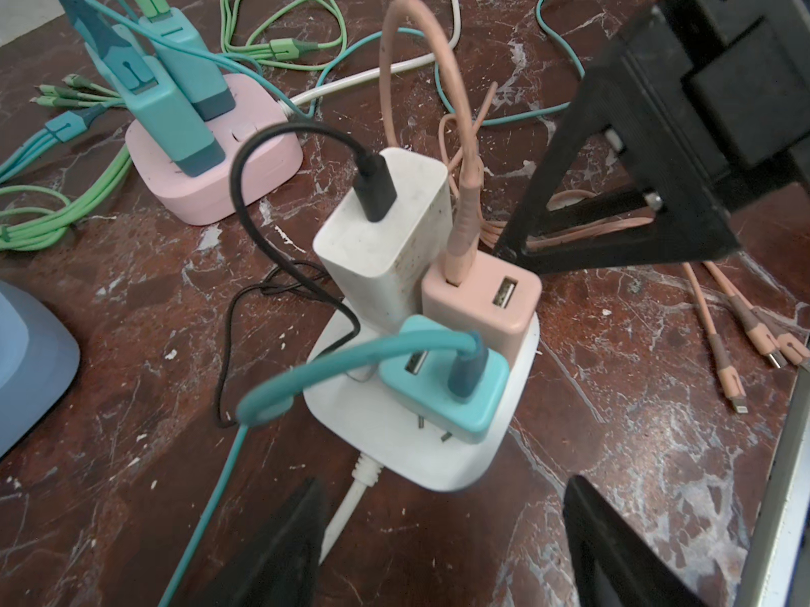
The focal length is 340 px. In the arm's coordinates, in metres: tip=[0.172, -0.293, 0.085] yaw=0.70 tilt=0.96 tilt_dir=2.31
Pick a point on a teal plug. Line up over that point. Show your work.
Teal plug: pixel (449, 384)
Going straight down, the gripper lands at: (450, 498)
Offset right in the picture ≈ 0.002 m
Offset up in the picture ≈ 0.027 m
Picture right, in the arm's axes = (cos(yaw), sin(yaw)) = (cos(0.70), sin(0.70)) = (0.765, 0.644)
Picture up, in the arm's axes = (-sin(yaw), cos(yaw)) = (-0.644, 0.765)
Move = offset right · picture right + offset up · picture up = 0.002 · (0.765, 0.644) + 0.027 · (-0.644, 0.765) = (-0.016, 0.022) m
Goal = tip + move = (0.172, -0.293) + (-0.016, 0.022) = (0.156, -0.271) m
Length of the move = √((-0.016)² + 0.022²) = 0.027 m
Already lined up (within 0.02 m)? 0.027 ≥ 0.02, so no
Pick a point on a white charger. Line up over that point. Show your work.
White charger: pixel (378, 256)
Going straight down, the gripper lands at: (450, 498)
Offset right in the picture ≈ -0.022 m
Offset up in the picture ≈ 0.068 m
Picture right, in the arm's axes = (cos(yaw), sin(yaw)) = (cos(0.70), sin(0.70)) = (0.765, 0.644)
Picture up, in the arm's axes = (-sin(yaw), cos(yaw)) = (-0.644, 0.765)
Move = offset right · picture right + offset up · picture up = -0.022 · (0.765, 0.644) + 0.068 · (-0.644, 0.765) = (-0.061, 0.038) m
Goal = tip + move = (0.172, -0.293) + (-0.061, 0.038) = (0.111, -0.255) m
Length of the move = √((-0.061)² + 0.038²) = 0.072 m
Already lined up (within 0.02 m)? 0.072 ≥ 0.02, so no
